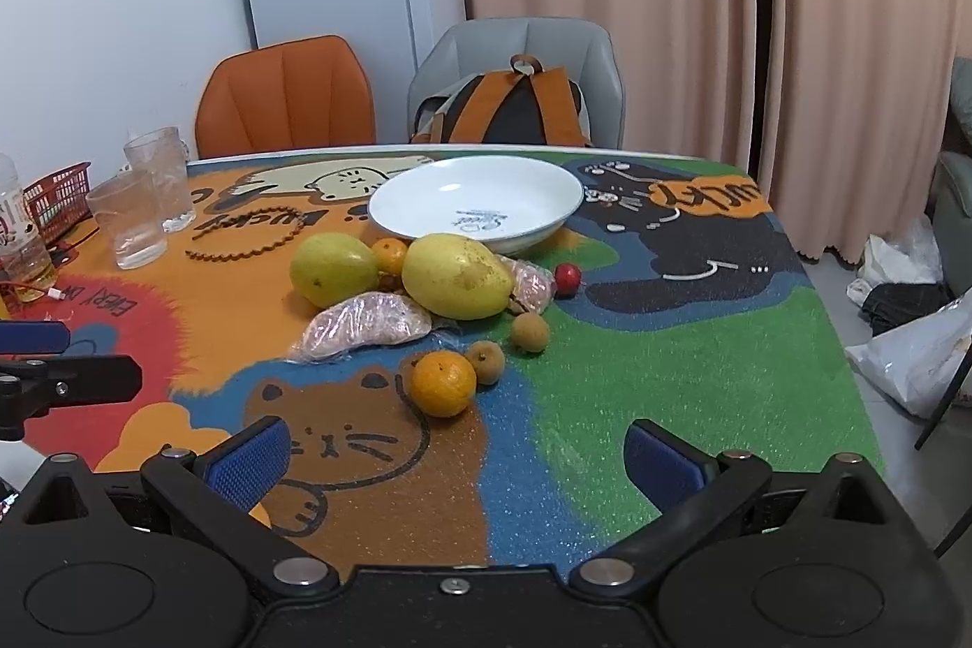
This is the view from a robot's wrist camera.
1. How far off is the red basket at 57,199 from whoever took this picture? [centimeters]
68.0 centimeters
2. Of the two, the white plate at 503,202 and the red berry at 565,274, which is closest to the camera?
The red berry
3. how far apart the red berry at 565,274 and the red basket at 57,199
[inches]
32.2 inches
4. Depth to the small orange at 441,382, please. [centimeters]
29.8 centimeters
